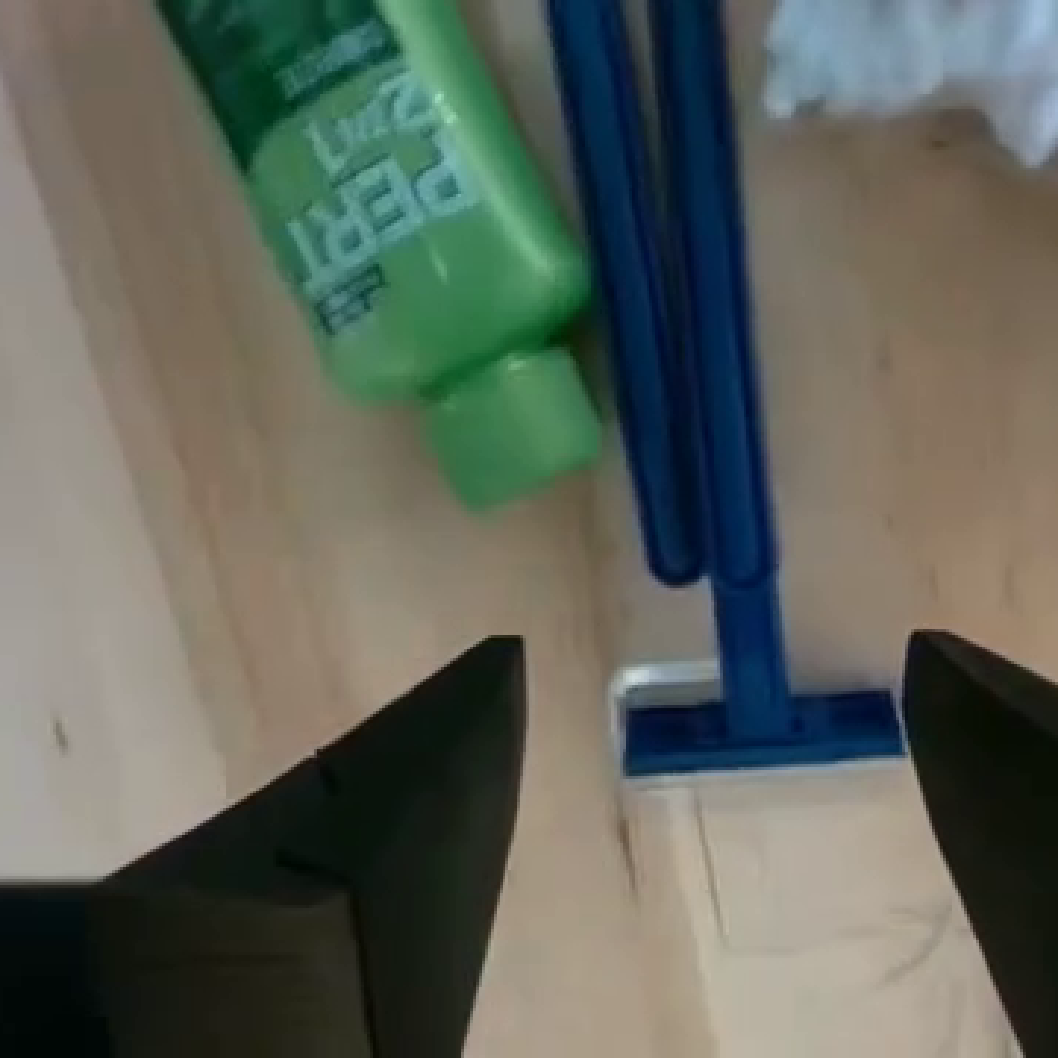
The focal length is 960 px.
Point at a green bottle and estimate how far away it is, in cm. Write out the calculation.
Position in the image: (424, 251)
Edge pixels: (285, 274), (530, 158)
Size in pixels = sqrt((530 - 285)^2 + (274 - 158)^2) = 271 px
Physical size: about 3.4 cm
Distance = focal length * physical size / size in pixels = 960 * 3.4 / 271 = 12.0 cm
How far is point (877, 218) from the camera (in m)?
0.135
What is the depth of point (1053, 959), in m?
0.082
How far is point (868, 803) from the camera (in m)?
0.148
